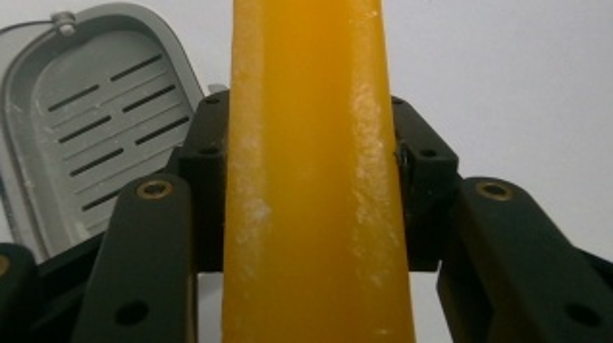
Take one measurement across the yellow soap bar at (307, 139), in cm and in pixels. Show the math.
Real size ≈ 3.2 cm
Opposite edges: (228, 139), (394, 139)
Size in the image = 394 − 228 = 166 px
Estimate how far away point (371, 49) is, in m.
0.09
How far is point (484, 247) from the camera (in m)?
0.06
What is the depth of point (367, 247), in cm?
7.2
